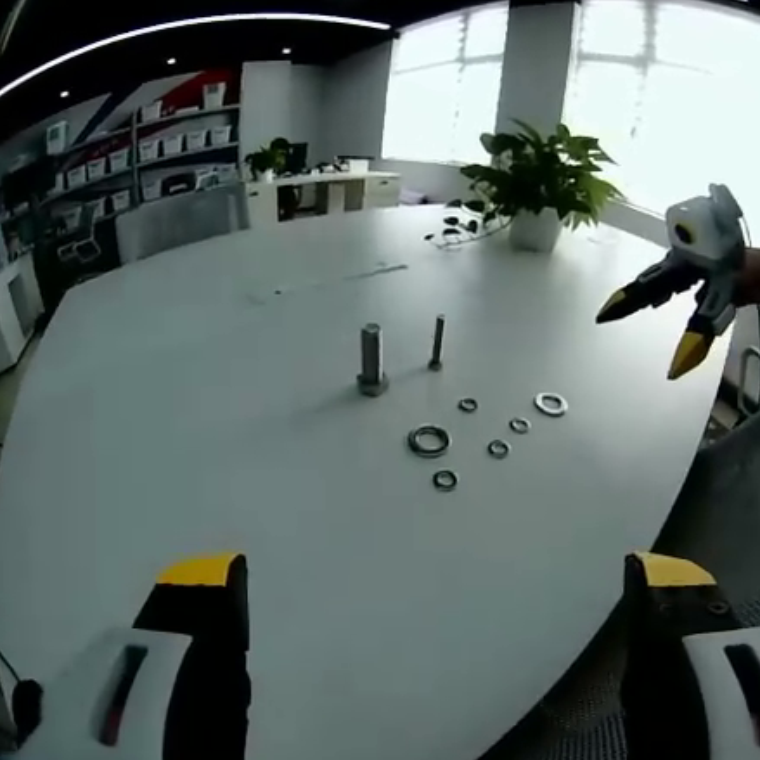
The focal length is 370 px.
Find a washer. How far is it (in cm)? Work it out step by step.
Pixel: (418, 431)
Edges: (407, 441), (450, 441)
Size in pixels = 450 - 407 = 43 px
True size ≈ 3.6 cm
Depth = focal length · true size / size in pixels = 370 · 3.6 / 43 = 31.0 cm
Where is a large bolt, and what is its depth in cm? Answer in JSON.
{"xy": [373, 380], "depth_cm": 34.0}
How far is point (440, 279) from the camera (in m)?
0.618
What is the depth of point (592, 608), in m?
0.191
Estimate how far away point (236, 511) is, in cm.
22.8
